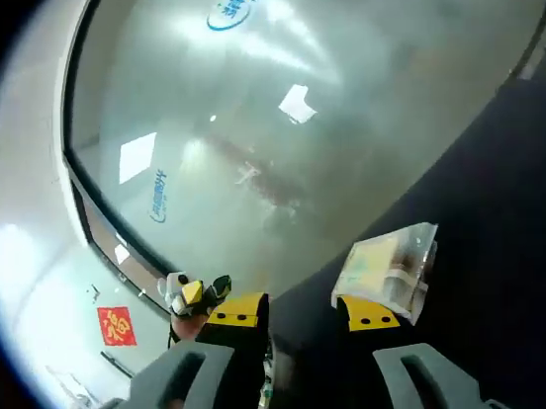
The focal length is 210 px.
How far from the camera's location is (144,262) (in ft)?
2.81

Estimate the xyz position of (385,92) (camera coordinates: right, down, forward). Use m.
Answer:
(0.198, -0.205, 0.299)

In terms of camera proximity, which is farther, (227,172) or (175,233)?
(175,233)

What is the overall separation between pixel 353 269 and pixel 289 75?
0.35 m

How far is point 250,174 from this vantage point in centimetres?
47.3

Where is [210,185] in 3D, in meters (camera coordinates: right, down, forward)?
(-0.165, -0.049, 0.528)

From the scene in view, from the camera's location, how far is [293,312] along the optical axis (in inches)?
19.96

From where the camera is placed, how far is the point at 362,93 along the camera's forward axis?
0.31 metres

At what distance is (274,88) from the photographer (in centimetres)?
36.0

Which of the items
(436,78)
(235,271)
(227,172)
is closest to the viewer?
(436,78)

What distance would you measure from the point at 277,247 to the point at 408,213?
1.152 feet

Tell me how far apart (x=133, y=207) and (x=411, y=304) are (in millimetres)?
946

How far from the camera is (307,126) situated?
38.0cm

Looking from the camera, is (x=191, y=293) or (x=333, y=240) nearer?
(x=191, y=293)

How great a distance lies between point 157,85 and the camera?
1.417 ft

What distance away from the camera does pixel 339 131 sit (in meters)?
0.36

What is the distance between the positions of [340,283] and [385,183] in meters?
0.24

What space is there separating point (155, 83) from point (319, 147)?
47.2 centimetres

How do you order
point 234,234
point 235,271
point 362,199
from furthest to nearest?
point 235,271
point 234,234
point 362,199

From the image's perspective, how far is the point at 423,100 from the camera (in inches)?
10.89

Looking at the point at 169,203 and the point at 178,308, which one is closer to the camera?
the point at 178,308

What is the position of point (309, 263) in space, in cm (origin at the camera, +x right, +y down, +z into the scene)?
(9.8, 16.5, 56.2)

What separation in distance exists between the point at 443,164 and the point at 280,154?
32.9 cm
